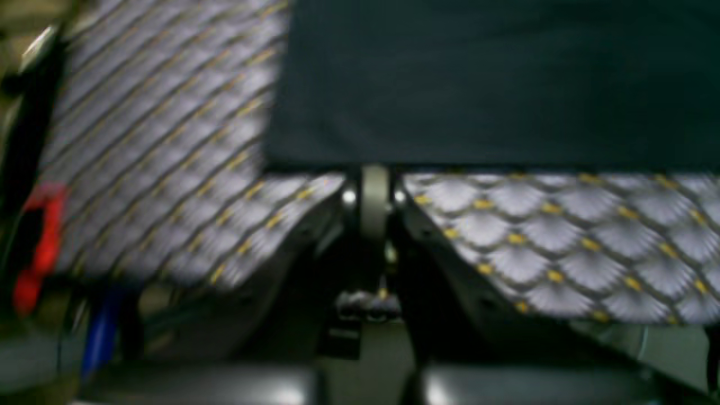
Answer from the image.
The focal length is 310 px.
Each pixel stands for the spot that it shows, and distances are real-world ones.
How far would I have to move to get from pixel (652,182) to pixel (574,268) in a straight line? I'd say 0.068 m.
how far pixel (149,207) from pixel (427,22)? It comes to 0.247 m.
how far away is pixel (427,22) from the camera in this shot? Depth: 0.214 m.
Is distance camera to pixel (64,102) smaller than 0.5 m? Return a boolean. True
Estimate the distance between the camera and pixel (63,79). Close to 0.265 m.
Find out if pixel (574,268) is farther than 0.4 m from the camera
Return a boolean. False
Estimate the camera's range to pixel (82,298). About 0.280 m.
